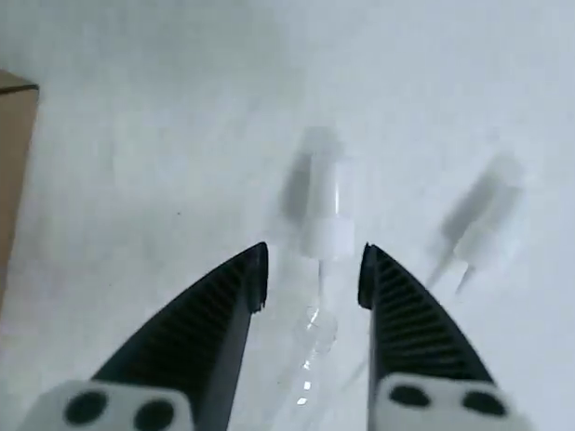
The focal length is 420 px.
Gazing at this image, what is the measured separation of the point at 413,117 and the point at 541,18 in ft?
0.208

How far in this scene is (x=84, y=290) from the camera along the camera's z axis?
198mm

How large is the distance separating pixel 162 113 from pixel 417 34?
0.109m

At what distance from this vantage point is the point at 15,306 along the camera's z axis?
0.650 ft

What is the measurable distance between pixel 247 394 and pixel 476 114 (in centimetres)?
17.4

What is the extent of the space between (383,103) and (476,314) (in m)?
0.115

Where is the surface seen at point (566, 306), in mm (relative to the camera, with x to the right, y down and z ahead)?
(139, 45, 206)

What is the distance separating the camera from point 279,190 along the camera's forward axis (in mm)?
186

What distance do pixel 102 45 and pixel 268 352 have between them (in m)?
0.155

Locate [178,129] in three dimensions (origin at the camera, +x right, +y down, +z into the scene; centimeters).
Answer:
(-4.6, -3.6, 17.7)

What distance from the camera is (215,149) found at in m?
0.180

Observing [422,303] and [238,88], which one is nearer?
[422,303]

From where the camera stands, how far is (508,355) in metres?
0.214

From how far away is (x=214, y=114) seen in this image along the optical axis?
17.6 cm

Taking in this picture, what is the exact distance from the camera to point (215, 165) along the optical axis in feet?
0.598

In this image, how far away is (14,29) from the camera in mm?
164

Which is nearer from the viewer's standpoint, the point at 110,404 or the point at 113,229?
the point at 110,404

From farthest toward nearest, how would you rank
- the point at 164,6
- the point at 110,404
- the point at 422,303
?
the point at 164,6 → the point at 422,303 → the point at 110,404

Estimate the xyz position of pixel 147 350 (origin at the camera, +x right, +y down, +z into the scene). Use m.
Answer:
(-0.030, 0.029, 0.093)

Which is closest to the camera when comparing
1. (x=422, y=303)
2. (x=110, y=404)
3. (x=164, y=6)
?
(x=110, y=404)

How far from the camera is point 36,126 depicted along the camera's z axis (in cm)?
17.4

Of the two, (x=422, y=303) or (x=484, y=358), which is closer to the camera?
(x=422, y=303)

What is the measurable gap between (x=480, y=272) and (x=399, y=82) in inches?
3.90
